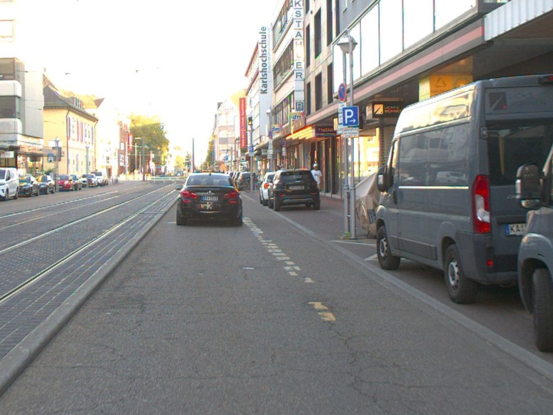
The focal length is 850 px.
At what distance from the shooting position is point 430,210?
11064 mm

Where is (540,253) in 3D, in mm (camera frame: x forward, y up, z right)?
(7547, -376, 2278)

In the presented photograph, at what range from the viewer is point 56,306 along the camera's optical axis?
9.14 meters

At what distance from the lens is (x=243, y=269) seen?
13.3m

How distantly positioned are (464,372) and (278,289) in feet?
14.8

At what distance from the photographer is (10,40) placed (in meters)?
73.8

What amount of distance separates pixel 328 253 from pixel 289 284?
4.62 m

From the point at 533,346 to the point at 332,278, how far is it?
4.81 metres

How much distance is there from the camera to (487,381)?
645cm

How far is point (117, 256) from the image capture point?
14454 millimetres

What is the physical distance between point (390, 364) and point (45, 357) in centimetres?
280

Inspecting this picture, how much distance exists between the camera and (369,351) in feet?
24.4

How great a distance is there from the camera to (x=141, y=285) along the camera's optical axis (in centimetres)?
1134

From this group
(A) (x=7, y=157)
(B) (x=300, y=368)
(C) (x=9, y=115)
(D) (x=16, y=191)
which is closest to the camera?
(B) (x=300, y=368)

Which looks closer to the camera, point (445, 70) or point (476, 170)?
point (476, 170)

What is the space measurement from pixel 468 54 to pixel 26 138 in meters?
66.6

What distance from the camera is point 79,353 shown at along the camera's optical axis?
715cm

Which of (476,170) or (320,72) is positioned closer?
(476,170)

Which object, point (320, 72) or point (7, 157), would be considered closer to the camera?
point (320, 72)

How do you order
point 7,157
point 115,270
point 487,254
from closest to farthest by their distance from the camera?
point 487,254 < point 115,270 < point 7,157

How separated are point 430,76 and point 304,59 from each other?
36.2 m

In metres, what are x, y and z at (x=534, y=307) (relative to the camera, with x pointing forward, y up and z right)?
(7.89, -0.86, 2.33)

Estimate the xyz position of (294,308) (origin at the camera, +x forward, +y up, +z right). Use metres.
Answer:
(9.55, -1.07, 0.20)
